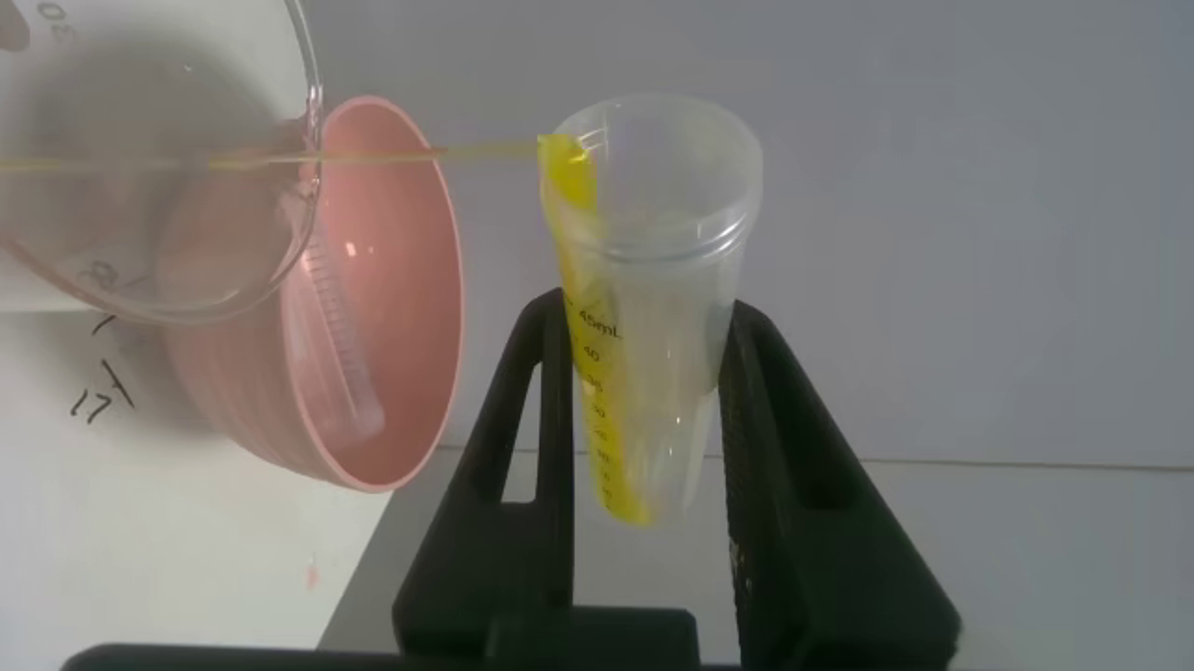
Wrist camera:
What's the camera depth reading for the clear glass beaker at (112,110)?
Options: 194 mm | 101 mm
194 mm
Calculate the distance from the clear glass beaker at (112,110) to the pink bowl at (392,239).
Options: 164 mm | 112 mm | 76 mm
112 mm
